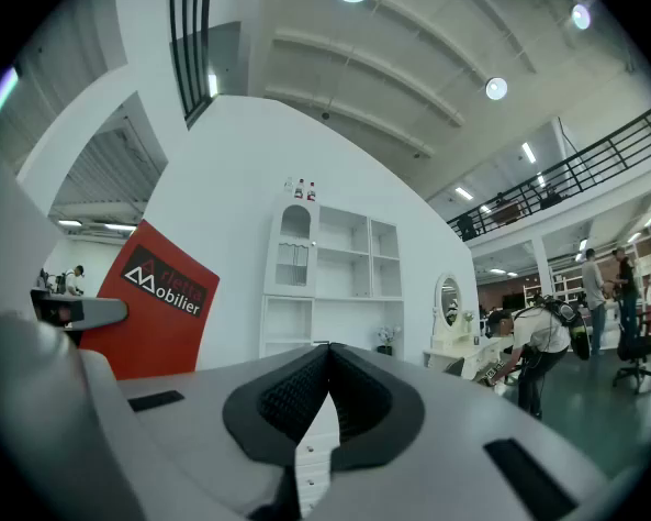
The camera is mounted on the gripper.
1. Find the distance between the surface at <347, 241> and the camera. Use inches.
Looks like 54.9 in.
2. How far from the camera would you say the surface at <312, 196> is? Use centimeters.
Depth: 117.7 cm.
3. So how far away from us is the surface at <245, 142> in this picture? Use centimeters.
Looks like 125.8 cm.
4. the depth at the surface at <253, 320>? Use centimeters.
98.9 cm from the camera.
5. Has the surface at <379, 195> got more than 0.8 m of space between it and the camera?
Yes.
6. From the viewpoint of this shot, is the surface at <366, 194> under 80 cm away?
No.
